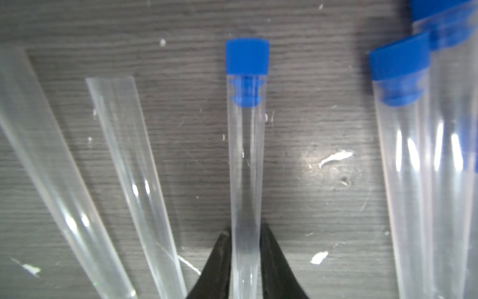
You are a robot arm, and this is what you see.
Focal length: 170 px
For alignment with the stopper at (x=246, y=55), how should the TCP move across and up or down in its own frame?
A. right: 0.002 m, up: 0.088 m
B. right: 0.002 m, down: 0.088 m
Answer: A. right: 0.002 m, up: 0.088 m
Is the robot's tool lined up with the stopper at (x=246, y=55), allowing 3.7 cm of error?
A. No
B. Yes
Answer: A. No
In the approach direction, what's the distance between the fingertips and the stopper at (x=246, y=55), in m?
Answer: 0.006 m
